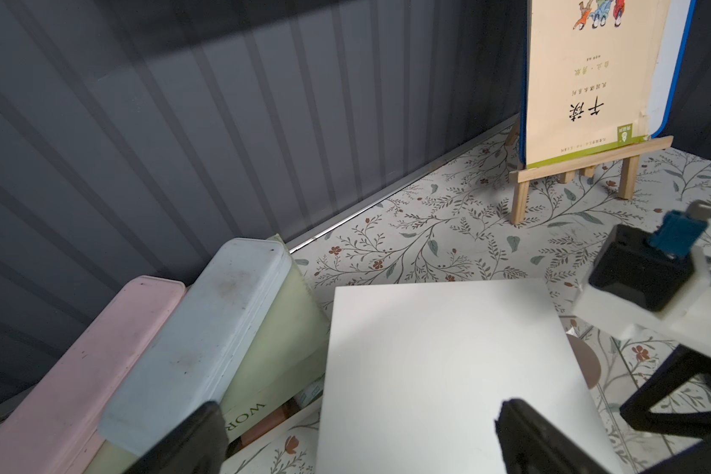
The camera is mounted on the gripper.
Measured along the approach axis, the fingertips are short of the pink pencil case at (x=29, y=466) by 62 mm.
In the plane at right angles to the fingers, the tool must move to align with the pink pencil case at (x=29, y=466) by 248 mm to the left and 144 mm down.
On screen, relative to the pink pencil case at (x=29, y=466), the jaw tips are higher.
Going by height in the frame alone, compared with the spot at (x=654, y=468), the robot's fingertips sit higher.
